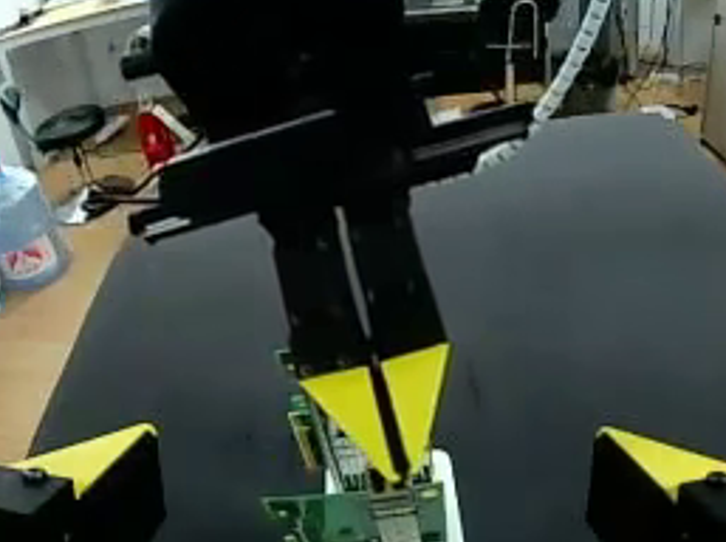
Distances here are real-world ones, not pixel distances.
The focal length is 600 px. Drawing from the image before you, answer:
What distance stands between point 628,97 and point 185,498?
2702 millimetres

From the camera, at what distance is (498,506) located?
0.34 metres

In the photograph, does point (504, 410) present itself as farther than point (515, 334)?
No

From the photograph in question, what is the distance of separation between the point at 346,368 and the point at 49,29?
9.006 ft

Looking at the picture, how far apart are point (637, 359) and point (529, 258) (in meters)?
0.15

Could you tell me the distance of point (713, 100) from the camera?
1938 millimetres

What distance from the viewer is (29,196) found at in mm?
1766

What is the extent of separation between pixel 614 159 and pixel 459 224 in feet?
0.72

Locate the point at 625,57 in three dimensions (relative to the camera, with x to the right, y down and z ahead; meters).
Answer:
(1.271, -1.010, 2.537)

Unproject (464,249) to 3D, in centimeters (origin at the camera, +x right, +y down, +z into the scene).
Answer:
(9.4, -1.9, 54.6)

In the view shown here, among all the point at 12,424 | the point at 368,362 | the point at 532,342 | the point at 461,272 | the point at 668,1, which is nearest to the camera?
the point at 368,362

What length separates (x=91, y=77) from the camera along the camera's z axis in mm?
3016

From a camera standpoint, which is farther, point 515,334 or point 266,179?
point 515,334

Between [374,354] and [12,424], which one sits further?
[12,424]

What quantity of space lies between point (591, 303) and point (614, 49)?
2.50 m

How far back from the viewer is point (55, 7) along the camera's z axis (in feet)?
8.34

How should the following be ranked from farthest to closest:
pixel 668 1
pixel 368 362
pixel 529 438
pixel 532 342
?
pixel 668 1 → pixel 532 342 → pixel 529 438 → pixel 368 362

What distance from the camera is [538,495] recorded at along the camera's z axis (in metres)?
0.34

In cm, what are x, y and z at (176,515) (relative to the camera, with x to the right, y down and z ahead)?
(-12.4, 16.5, 36.2)

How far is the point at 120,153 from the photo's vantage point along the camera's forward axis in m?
2.72

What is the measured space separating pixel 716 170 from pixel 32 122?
10.008 ft

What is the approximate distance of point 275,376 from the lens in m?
0.45

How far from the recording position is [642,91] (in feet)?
8.32
